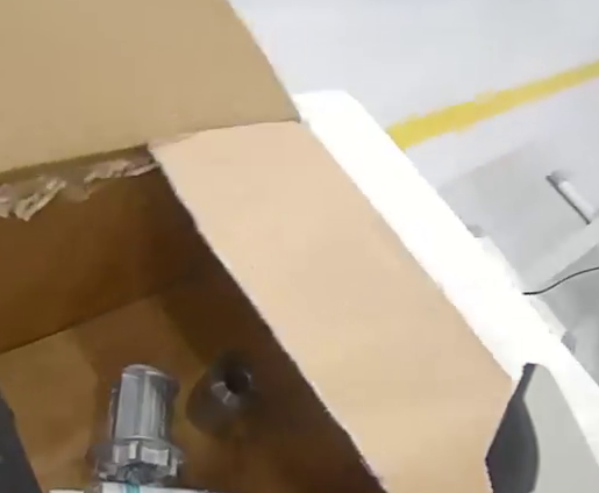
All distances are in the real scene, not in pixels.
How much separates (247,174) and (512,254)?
1.71 metres

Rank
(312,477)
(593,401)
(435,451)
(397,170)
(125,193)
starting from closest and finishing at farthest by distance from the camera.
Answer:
(435,451), (125,193), (312,477), (593,401), (397,170)

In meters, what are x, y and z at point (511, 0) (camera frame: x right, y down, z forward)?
(1.190, -1.382, 3.494)

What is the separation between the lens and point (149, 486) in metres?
0.30

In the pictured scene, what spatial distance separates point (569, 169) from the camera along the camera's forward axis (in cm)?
245.6

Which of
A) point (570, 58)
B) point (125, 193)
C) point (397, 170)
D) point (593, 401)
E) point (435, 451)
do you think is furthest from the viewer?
point (570, 58)

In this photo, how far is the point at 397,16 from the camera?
2.61 metres

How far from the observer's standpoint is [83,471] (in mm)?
316

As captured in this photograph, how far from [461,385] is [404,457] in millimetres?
62

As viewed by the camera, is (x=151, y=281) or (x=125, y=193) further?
(x=151, y=281)

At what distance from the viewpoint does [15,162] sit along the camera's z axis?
0.24m

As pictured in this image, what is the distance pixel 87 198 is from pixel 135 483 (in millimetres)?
162

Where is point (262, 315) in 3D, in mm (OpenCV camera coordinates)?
(-16, 31, 253)

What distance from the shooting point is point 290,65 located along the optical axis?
6.445 feet

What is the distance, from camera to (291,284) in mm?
273

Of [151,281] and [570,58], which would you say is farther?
[570,58]

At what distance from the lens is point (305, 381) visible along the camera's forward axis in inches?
9.59

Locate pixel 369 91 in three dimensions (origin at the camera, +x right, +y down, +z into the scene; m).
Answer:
(0.241, -0.537, 2.098)

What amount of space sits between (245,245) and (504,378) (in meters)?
0.16

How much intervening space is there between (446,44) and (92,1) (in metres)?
2.58

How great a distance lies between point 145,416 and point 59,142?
0.16 metres

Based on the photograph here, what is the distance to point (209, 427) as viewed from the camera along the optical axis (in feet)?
1.19

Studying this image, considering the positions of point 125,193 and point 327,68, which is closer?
point 125,193
